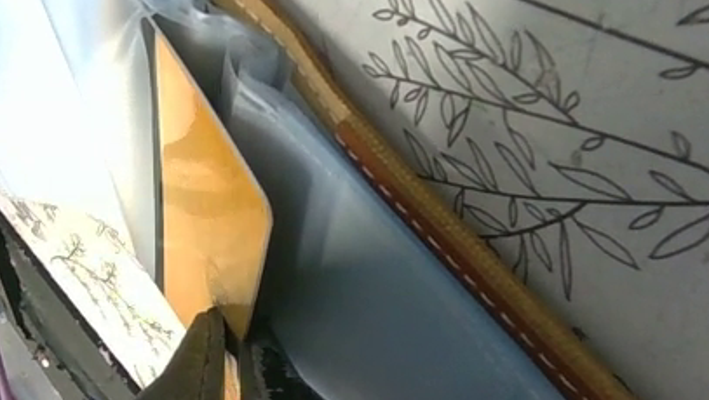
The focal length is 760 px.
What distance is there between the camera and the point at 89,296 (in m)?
0.269

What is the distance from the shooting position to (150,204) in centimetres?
13.9

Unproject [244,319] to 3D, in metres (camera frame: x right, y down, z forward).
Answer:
(-0.019, 0.020, 0.127)

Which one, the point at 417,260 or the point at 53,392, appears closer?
the point at 417,260

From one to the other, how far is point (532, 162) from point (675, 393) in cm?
2.9

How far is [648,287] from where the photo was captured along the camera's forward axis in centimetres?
8.2

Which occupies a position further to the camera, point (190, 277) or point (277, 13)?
point (190, 277)

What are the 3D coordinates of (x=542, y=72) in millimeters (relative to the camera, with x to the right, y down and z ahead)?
(19, -13, 81)

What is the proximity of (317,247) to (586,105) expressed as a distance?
48 mm

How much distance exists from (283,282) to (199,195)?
0.020 m

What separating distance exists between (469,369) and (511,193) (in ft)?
0.085

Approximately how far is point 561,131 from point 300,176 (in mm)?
41

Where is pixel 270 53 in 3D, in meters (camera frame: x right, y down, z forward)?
(-0.012, -0.021, 0.107)

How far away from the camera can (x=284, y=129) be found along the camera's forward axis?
108 millimetres

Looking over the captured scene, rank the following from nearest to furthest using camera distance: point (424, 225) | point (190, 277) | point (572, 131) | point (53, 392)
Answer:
point (572, 131), point (424, 225), point (190, 277), point (53, 392)

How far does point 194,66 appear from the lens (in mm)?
117

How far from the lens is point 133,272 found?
213 millimetres

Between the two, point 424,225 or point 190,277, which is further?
point 190,277

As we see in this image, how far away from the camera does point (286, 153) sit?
11.0 centimetres

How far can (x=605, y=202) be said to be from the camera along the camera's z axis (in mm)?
82

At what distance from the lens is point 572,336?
0.093 metres

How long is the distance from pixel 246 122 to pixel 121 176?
44 millimetres

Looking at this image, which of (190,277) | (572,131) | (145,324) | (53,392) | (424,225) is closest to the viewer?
(572,131)
